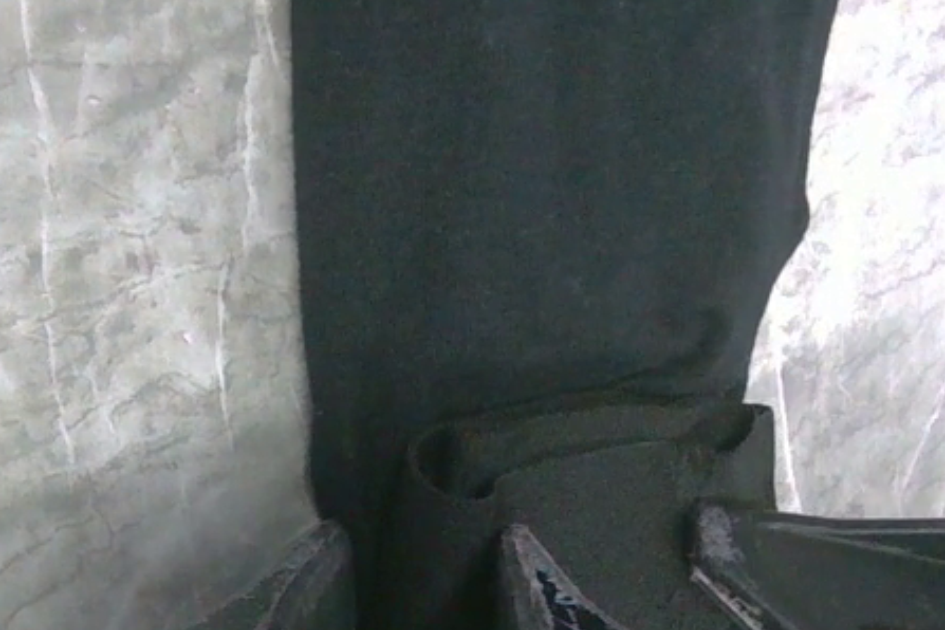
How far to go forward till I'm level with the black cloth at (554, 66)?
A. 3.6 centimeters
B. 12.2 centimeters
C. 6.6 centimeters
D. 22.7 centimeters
C
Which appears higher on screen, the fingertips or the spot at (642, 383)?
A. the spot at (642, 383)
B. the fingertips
A
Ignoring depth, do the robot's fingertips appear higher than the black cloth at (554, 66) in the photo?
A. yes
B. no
B
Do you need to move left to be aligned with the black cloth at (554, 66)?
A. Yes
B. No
B
